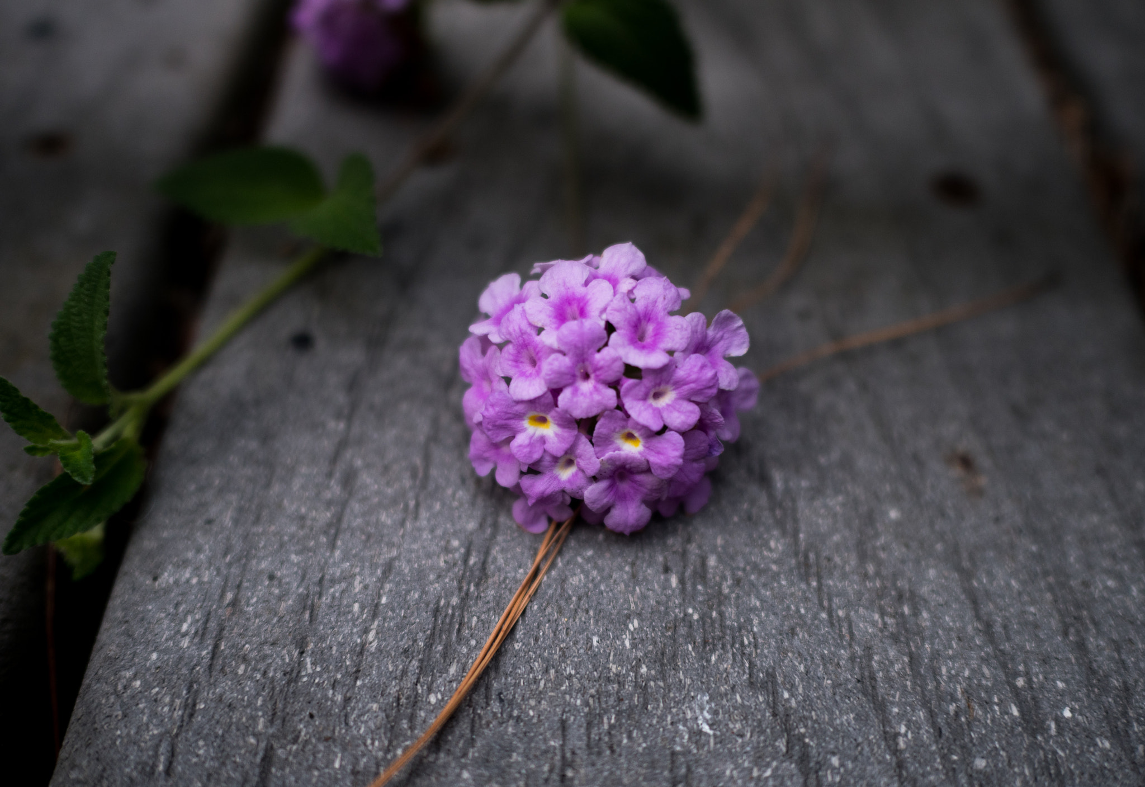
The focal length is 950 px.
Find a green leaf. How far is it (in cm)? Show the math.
Position in the image: (246, 185)
Edges: (158, 187), (322, 184)
Size in the image = √((322 - 158)² + (187 - 184)²) = 164 px
Real size ≈ 2.2 cm
Depth = focal length · real size / size in the image = 950 · 2.2 / 164 = 12.7 cm
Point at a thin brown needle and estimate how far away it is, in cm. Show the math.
Position in the image: (912, 326)
Edges: (756, 375), (1054, 281)
Size in the image = √((1054 - 756)² + (375 - 281)²) = 312 px
Real size ≈ 4.3 cm
Depth = focal length · real size / size in the image = 950 · 4.3 / 312 = 13.1 cm
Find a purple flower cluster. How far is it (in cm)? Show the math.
Position in the image: (600, 392)
Edges: (460, 353), (737, 428)
Size in the image = √((737 - 460)² + (428 - 353)²) = 287 px
Real size ≈ 3.0 cm
Depth = focal length · real size / size in the image = 950 · 3.0 / 287 = 9.9 cm
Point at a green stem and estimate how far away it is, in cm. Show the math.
Position in the image: (200, 352)
Edges: (95, 446), (322, 246)
Size in the image = √((322 - 95)² + (446 - 246)²) = 303 px
Real size ≈ 3.8 cm
Depth = focal length · real size / size in the image = 950 · 3.8 / 303 = 11.9 cm
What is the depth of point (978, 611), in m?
0.103
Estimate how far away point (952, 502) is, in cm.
11.1
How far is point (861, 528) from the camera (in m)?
0.109
